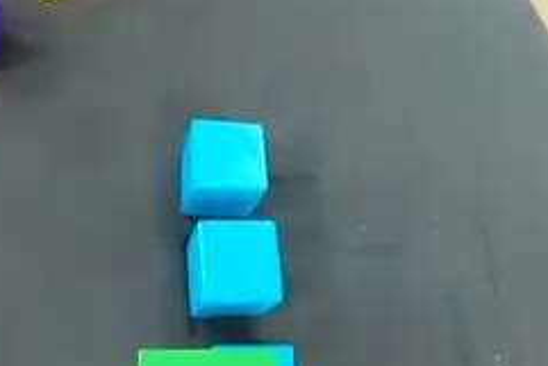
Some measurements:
> Estimate the blue cube @ (235,258)'s real width, not how big it looks in the image. (in centimetres)
3.3 cm.
> What distance separates the blue cube @ (235,258) from the camera in centimetres?
17.2 cm.
